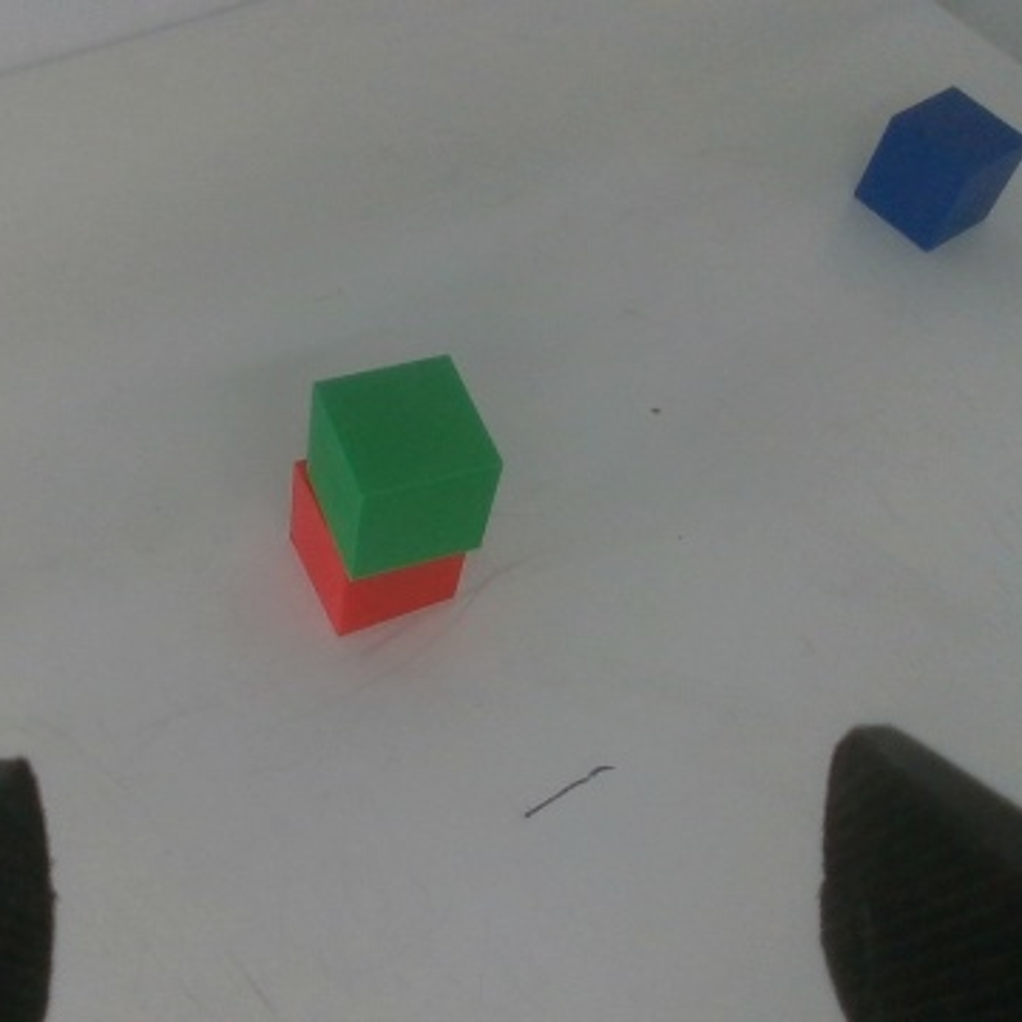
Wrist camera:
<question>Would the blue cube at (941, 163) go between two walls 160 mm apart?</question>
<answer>Yes.</answer>
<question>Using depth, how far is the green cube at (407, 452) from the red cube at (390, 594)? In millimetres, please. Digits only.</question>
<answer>81</answer>
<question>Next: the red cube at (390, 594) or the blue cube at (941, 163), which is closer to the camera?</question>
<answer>red cube</answer>
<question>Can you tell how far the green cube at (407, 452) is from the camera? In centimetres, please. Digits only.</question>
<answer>42.5</answer>
